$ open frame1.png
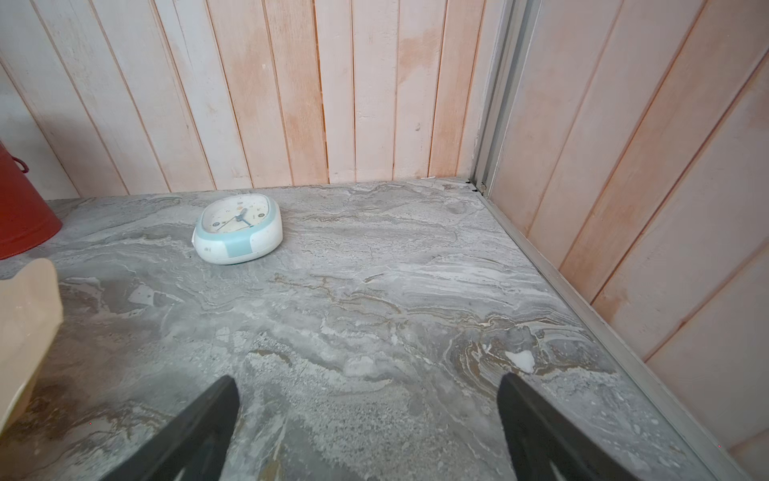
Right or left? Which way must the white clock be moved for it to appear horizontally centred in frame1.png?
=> right
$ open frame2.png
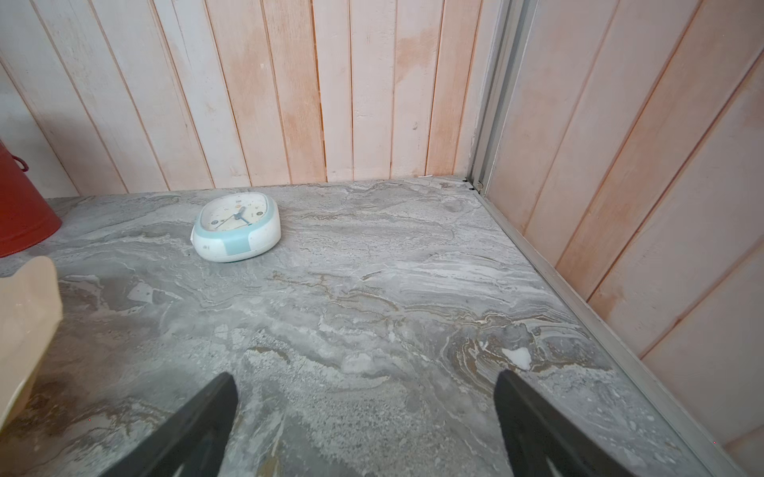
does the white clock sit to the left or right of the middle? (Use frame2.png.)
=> left
